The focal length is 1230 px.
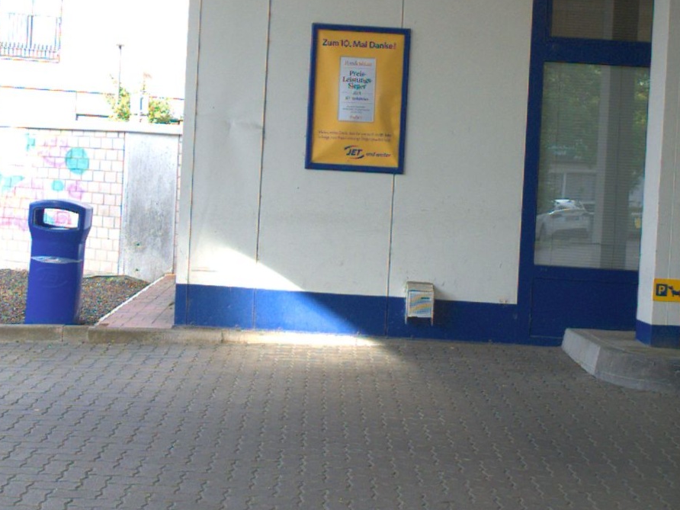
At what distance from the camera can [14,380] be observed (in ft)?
25.6

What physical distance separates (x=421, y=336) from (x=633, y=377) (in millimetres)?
1820

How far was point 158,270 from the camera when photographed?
14.1 m

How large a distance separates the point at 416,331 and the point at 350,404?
206 cm

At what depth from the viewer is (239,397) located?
7.40 m

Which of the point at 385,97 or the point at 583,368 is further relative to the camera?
the point at 385,97

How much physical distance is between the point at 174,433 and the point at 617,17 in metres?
4.90

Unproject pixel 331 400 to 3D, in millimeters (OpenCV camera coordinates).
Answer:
(-53, 824, 7390)

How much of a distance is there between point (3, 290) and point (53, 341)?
3132 mm

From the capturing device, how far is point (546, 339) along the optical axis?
9347 millimetres

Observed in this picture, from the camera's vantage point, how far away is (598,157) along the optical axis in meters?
9.36

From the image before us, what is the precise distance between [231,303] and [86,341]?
1110 mm

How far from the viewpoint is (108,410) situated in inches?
277

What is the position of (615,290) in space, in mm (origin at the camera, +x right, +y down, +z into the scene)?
(2083, 255, 9389)

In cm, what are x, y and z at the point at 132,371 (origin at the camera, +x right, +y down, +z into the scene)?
(-137, 73, 815)

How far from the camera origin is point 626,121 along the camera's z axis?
30.7ft

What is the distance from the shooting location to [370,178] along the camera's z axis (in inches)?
364

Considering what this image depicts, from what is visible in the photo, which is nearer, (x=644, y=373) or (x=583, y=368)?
(x=644, y=373)

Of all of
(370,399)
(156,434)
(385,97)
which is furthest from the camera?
(385,97)

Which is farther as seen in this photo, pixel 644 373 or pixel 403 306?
pixel 403 306

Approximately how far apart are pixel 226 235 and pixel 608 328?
9.65ft

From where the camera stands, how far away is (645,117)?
367 inches

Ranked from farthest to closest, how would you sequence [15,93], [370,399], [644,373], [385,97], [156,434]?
[15,93] > [385,97] > [644,373] > [370,399] > [156,434]
